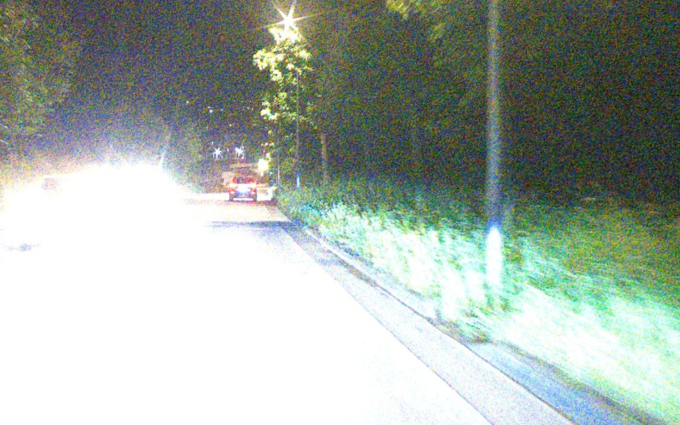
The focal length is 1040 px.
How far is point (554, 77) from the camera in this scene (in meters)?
31.7

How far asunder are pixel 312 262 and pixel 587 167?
13.6m

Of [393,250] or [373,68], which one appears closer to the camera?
[393,250]

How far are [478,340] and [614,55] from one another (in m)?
17.7

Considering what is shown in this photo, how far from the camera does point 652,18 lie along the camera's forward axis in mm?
21473

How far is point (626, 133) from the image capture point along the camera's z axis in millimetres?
27241

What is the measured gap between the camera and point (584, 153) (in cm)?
3067

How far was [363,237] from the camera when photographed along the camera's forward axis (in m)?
18.7

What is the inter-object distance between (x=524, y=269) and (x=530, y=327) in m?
3.00

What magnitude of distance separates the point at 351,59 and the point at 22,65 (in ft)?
33.6

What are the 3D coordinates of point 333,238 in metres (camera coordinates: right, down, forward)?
(-0.14, 0.52, 22.03)

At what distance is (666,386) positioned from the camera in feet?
20.1

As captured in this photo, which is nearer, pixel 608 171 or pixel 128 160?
pixel 608 171

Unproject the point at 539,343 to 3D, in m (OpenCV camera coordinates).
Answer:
(1.55, 0.97, 8.37)

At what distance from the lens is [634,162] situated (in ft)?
89.2

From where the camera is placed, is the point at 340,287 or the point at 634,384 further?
the point at 340,287

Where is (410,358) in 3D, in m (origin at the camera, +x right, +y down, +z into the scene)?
(0.60, 1.19, 9.07)

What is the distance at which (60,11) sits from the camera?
115ft

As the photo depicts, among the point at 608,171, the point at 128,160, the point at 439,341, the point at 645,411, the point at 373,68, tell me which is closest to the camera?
the point at 645,411

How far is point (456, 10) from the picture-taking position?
16181 mm

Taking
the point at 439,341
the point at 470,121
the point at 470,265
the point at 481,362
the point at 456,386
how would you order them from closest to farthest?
the point at 456,386 → the point at 481,362 → the point at 439,341 → the point at 470,265 → the point at 470,121

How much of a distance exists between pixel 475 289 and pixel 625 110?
17637mm

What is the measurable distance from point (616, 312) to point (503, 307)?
2.00 meters
